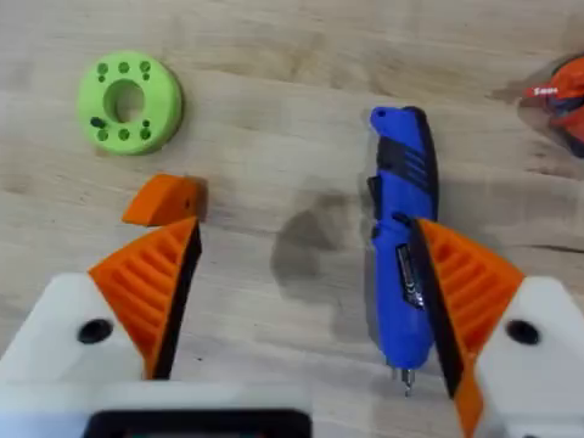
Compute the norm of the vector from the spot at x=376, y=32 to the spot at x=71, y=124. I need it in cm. about 28.4 cm
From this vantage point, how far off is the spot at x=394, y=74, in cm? about 37.2 cm
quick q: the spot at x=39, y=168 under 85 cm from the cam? yes
